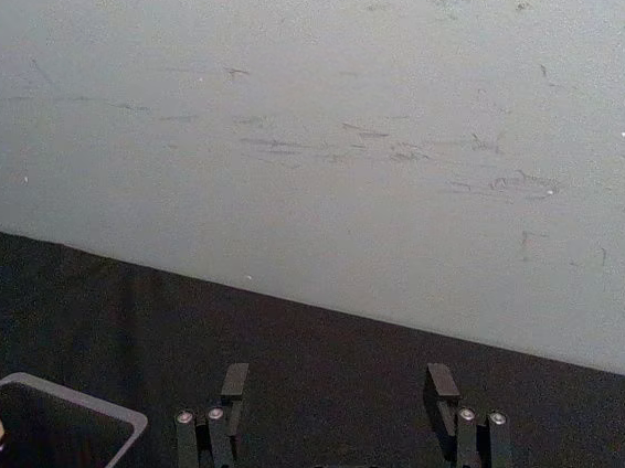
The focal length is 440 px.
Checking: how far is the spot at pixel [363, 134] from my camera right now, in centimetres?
Its depth is about 37.5 centimetres.
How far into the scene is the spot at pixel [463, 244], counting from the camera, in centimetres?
38.5 centimetres.
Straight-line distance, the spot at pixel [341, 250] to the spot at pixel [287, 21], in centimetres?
The distance is about 20.7 centimetres.
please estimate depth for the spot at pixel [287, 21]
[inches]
14.1 inches or so.
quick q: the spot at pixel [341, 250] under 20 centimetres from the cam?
No
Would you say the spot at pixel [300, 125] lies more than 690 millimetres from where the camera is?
No
